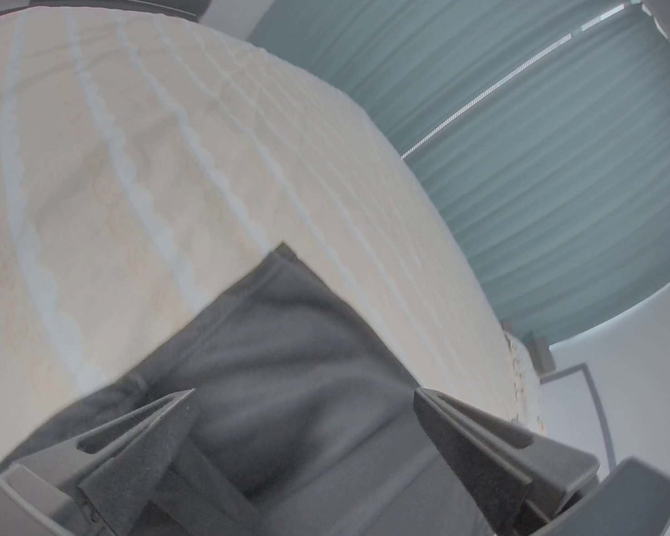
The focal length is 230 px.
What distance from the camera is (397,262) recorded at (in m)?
0.386

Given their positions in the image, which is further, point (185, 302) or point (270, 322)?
point (270, 322)

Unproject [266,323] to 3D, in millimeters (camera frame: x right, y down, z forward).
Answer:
(-46, 37, 150)

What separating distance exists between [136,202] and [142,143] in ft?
0.204

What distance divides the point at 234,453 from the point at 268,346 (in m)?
0.069

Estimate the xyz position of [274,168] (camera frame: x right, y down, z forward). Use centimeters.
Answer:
(-6.8, -11.6, 25.5)

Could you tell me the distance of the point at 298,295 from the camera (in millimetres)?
174

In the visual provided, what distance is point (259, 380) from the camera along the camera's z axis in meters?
0.130

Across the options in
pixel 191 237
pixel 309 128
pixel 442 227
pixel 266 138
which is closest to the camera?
pixel 191 237

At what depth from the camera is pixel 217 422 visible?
3.94 inches

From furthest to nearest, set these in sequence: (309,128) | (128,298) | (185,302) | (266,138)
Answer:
1. (309,128)
2. (266,138)
3. (185,302)
4. (128,298)

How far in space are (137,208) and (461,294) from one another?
759 mm

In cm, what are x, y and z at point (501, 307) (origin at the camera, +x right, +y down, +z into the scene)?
(120.0, 26.5, 149.9)

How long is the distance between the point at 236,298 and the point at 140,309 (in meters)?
0.059

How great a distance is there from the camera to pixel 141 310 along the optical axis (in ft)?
0.332

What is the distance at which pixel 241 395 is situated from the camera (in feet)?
0.385

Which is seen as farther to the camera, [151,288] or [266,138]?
[266,138]

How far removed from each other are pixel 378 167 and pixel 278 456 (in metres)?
0.654

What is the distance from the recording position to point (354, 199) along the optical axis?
375 millimetres

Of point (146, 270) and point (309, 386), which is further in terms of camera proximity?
point (309, 386)

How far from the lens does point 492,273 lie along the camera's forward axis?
1.452 m

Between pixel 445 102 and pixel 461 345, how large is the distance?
1406 millimetres

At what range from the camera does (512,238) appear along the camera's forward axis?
1318mm
